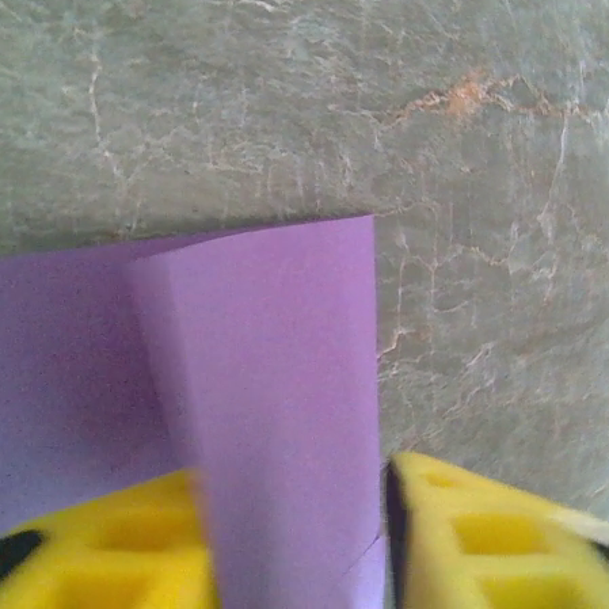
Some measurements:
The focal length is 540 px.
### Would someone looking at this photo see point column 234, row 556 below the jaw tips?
Yes.

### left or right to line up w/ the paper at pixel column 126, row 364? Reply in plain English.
Left.

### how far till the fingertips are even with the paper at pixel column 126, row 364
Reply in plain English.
Approx. 13 millimetres.

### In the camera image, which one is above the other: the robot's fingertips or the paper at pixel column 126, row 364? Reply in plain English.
In the camera image, the paper at pixel column 126, row 364 is above the robot's fingertips.

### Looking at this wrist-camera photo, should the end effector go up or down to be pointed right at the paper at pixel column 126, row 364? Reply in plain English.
Up from the camera's view.

